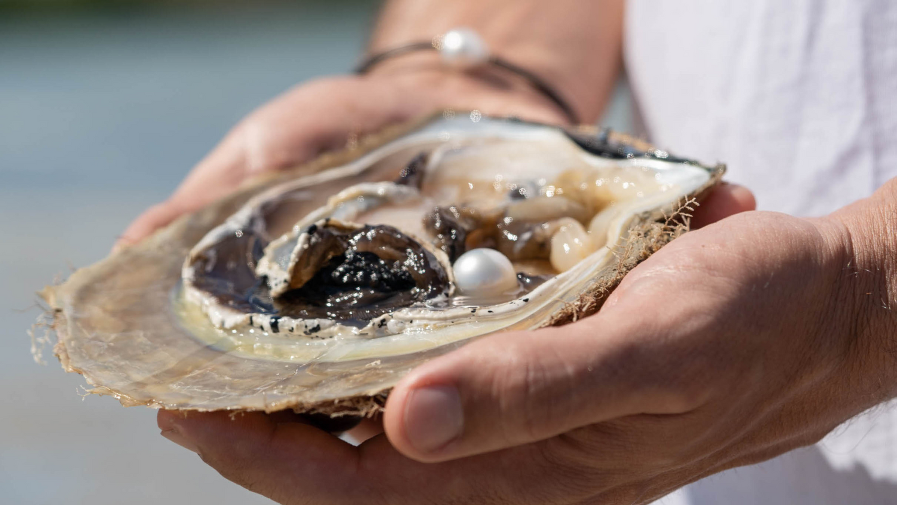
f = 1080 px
**Give me the longest visible dimension of the black cord bracelet at x=466, y=58. Measure in inches.**
2.9 inches.

